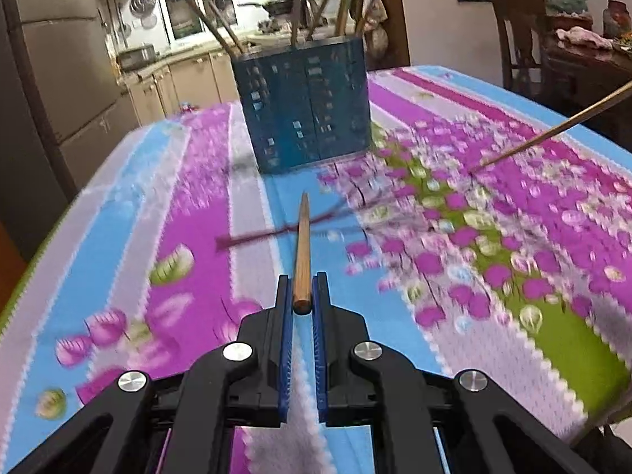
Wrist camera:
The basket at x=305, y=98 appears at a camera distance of 366mm.
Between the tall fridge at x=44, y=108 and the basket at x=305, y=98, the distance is 746mm.
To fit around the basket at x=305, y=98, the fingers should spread 144mm.
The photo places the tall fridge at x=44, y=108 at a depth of 687mm.
